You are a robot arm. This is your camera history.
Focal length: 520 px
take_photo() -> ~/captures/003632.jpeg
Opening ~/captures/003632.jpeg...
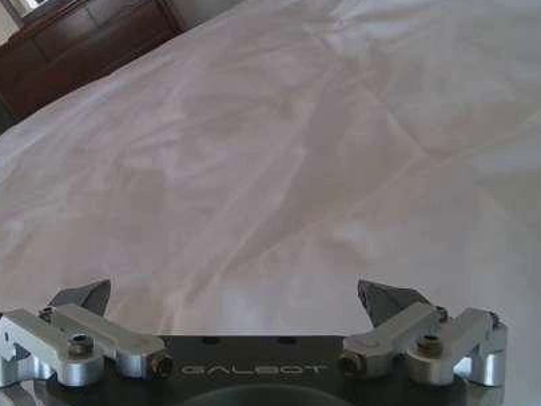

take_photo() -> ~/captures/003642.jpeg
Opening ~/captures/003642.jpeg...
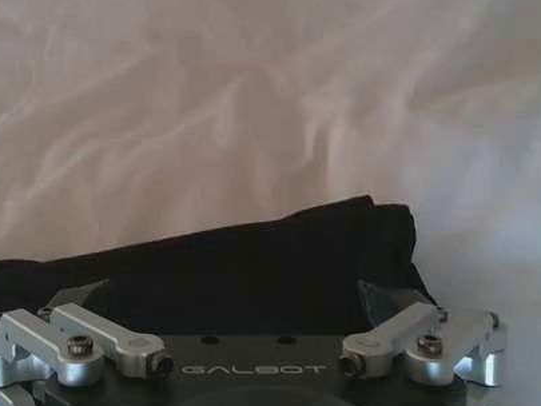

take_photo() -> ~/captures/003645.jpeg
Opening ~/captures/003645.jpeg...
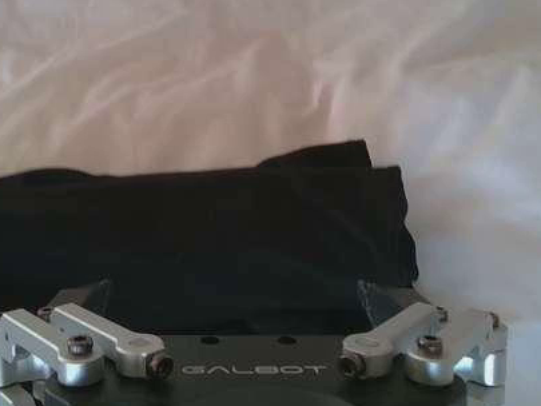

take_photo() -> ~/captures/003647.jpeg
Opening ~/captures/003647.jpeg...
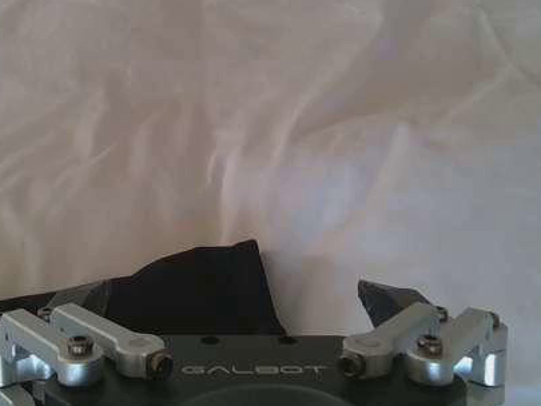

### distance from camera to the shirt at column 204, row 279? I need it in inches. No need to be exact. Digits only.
12

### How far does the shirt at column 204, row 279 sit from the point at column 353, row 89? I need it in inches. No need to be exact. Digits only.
8

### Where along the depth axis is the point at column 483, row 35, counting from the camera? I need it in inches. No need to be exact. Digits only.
18

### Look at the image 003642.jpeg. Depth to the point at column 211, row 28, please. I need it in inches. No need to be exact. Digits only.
16

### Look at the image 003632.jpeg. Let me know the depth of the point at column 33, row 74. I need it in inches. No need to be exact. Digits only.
111

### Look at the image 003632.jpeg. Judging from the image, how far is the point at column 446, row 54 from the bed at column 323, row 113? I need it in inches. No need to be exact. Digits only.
5

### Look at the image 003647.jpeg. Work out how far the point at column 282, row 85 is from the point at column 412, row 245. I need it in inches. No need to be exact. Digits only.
7

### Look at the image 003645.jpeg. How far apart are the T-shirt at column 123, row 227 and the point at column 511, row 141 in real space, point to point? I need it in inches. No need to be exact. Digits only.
9

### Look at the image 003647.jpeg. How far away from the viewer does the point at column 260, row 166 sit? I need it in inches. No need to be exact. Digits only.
14

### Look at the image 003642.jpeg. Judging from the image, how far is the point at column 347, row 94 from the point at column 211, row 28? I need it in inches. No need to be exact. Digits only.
5

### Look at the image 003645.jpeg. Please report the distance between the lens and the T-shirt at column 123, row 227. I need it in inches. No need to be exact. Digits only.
11

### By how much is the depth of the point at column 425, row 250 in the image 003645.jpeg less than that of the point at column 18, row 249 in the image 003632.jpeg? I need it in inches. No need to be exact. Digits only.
14

